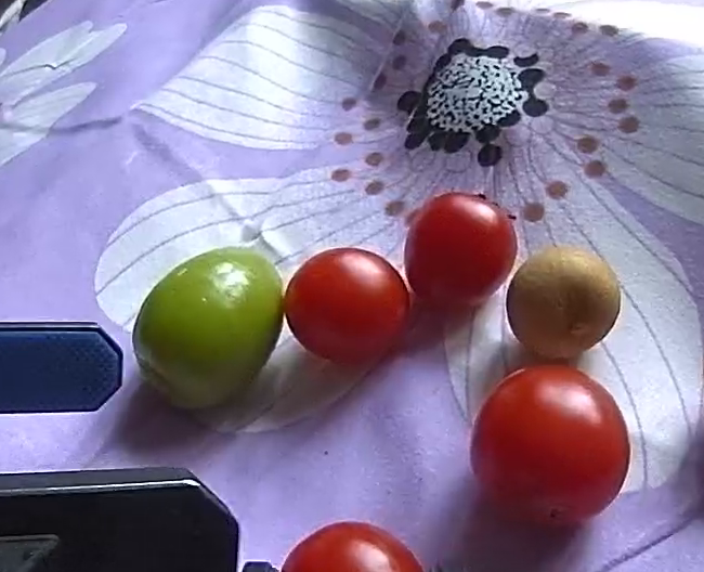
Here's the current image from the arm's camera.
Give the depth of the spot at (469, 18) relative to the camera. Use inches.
Its depth is about 8.6 in.
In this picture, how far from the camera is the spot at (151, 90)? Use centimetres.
I'd say 23.0 cm.
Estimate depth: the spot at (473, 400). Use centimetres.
I'd estimate 14.8 cm.
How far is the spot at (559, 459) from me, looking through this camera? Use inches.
The spot at (559, 459) sits about 4.3 in away.
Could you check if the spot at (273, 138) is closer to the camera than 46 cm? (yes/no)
yes
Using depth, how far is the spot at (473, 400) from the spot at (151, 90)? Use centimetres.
Close to 16.3 cm.
